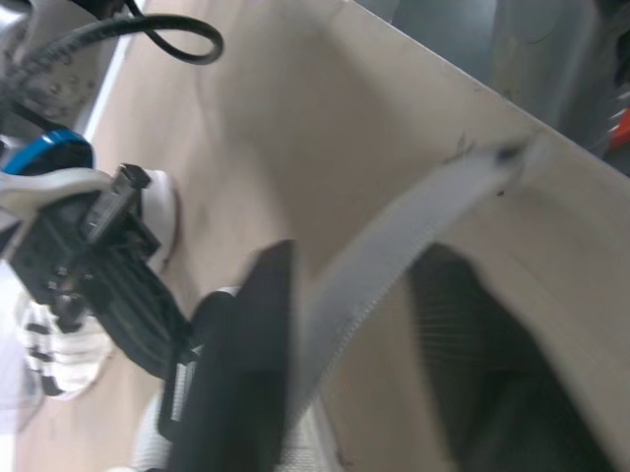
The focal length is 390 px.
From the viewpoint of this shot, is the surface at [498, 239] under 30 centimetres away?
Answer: Yes
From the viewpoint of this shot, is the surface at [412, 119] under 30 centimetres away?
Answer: Yes
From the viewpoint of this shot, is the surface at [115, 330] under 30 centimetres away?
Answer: Yes
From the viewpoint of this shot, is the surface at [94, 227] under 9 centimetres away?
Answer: No
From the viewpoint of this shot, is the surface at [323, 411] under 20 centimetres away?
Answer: Yes
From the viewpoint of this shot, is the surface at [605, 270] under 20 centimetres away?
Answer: Yes
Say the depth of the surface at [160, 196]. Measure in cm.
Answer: Its depth is about 27.6 centimetres.
